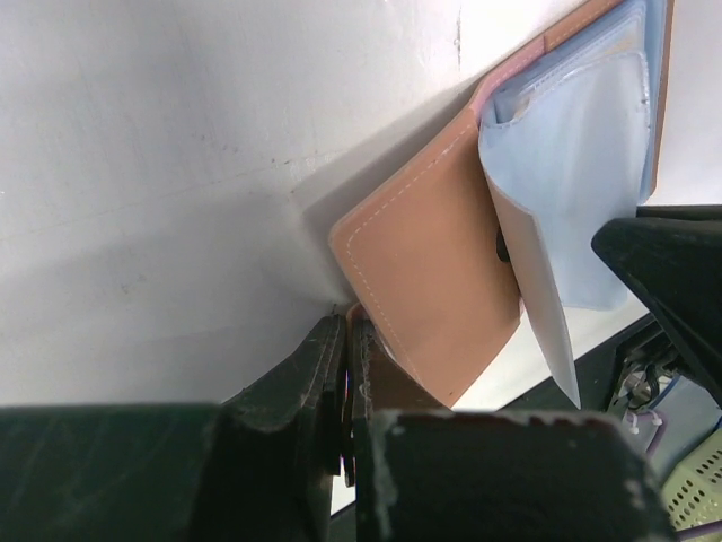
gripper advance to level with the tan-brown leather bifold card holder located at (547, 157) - 3 centimetres.
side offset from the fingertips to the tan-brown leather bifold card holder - Right 6 centimetres.
